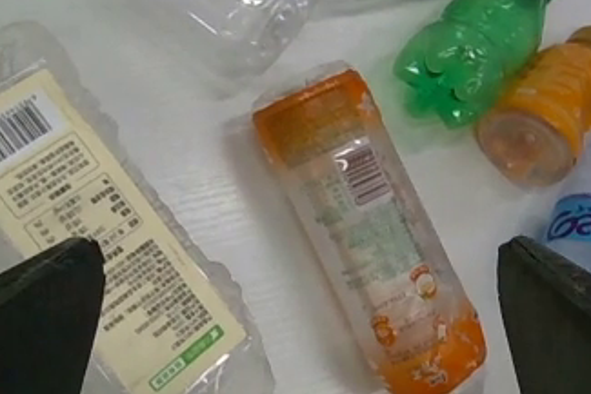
**Question:** Which border of the frame, right or left, lies nearest the green bottle located at [455, 66]?
**Answer:** right

**Question:** If a marble started at the green bottle located at [455, 66] and rolled straight toward the left edge of the photo, would it cross the photo's centre line?
**Answer:** yes

